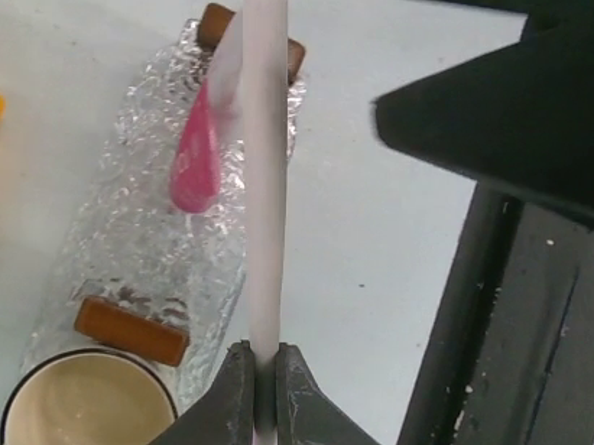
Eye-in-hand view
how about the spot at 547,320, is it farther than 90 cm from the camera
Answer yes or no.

No

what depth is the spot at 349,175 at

About 40.8 cm

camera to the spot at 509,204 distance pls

About 43.8 cm

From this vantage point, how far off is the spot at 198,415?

About 9.0 cm

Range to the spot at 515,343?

About 42.7 cm

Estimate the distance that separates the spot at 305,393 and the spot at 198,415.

About 2.1 cm

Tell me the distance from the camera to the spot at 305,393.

About 10.0 cm

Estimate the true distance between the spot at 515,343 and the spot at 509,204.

About 10.6 cm

